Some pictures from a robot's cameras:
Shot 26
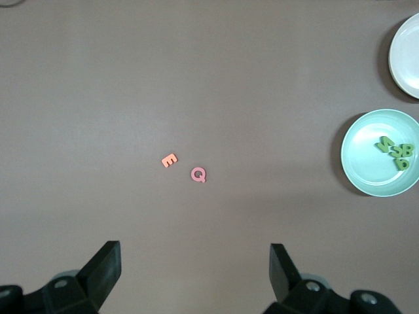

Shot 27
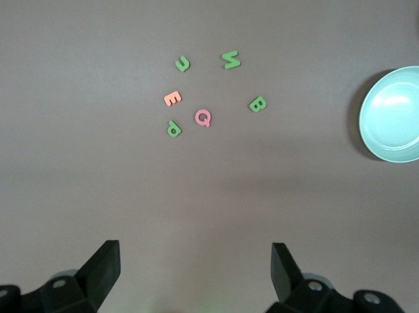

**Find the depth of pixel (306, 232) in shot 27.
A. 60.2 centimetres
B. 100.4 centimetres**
A

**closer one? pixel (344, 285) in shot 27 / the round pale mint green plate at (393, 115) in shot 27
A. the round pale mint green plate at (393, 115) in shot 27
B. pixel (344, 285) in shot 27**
A

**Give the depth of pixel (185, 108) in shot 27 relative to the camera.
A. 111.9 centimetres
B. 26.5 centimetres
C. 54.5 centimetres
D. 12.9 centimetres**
C

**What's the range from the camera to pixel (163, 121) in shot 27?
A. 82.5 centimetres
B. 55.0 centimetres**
B

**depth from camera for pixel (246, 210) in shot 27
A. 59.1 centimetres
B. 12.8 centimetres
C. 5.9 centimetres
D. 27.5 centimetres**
A

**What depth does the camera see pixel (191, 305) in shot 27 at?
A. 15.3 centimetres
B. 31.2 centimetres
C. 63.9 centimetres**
C

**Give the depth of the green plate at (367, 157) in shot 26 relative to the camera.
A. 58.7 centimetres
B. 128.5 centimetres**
A

